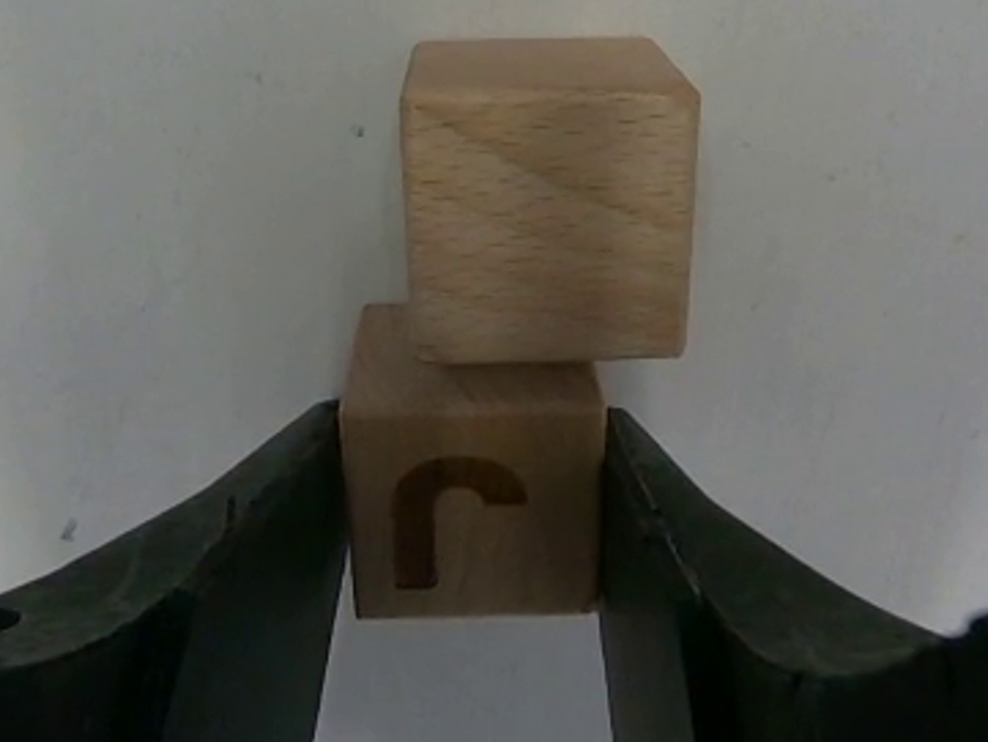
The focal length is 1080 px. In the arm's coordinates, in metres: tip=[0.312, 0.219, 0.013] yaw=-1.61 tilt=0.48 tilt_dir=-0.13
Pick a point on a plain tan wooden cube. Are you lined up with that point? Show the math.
Plain tan wooden cube: at (546, 193)
Going straight down, the gripper lands at: (468, 428)
Error right in the image ≈ 0.008 m
Error up in the image ≈ 0.042 m
Image right, in the arm's axes = (cos(yaw), sin(yaw)) = (cos(-1.61), sin(-1.61)) = (-0.039, -0.999)
Image up, in the arm's axes = (-sin(yaw), cos(yaw)) = (0.999, -0.039)
Move = error right × image right + error up × image up = 0.008 × (-0.039, -0.999) + 0.042 × (0.999, -0.039) = (0.042, -0.010) m
Goal = tip + move = (0.312, 0.219) + (0.042, -0.010) = (0.354, 0.209) m
Distance to move = √(0.042² + (-0.010)²) = 0.043 m
Lined up (within 0.02 m)? 0.043 ≥ 0.02, so no
